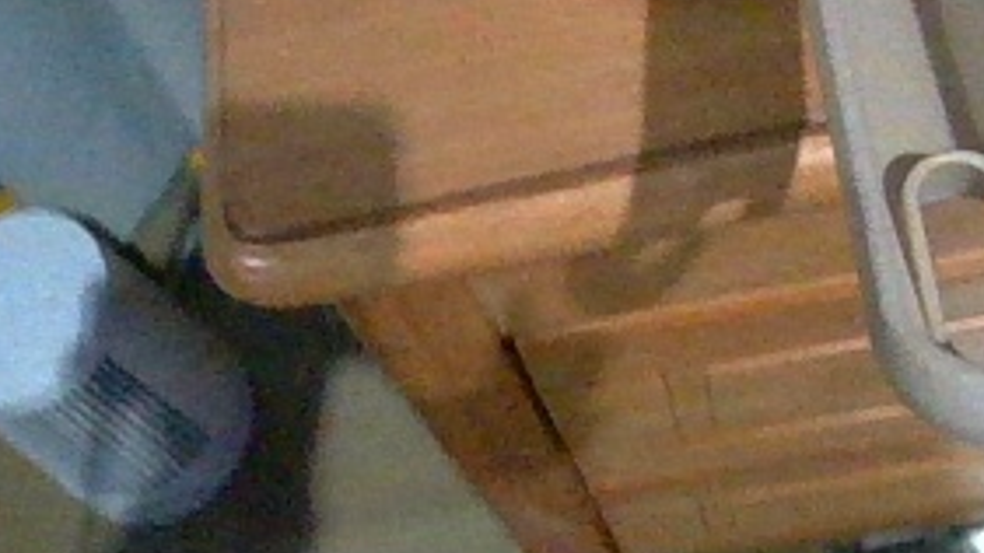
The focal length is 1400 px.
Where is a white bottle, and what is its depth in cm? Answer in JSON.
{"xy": [75, 365], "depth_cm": 70.9}
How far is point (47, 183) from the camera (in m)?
0.779
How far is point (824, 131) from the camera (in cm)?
29.5
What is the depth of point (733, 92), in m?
0.303
